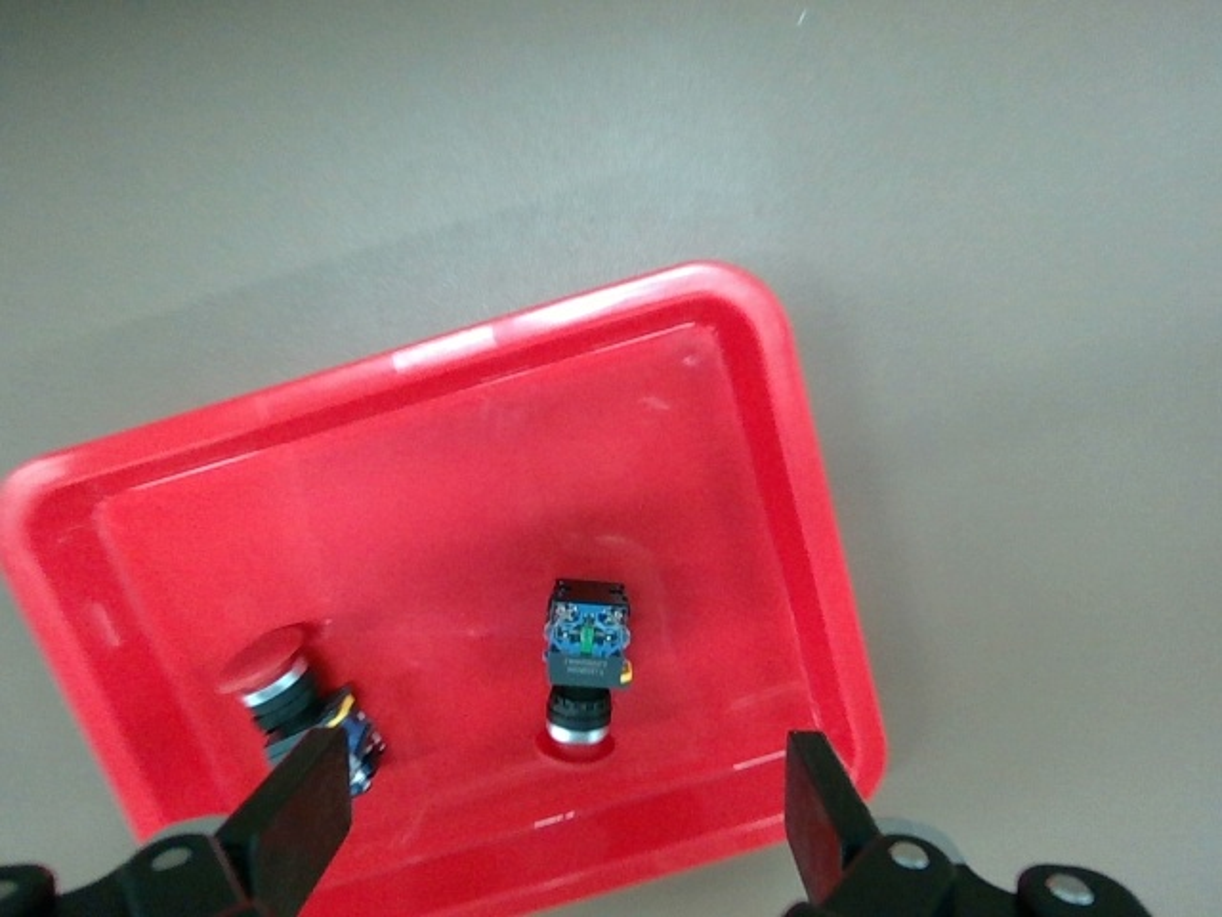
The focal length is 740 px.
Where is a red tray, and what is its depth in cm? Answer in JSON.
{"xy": [396, 501], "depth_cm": 32.9}
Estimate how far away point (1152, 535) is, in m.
0.35
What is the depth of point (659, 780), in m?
0.37
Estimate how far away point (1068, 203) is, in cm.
32.0
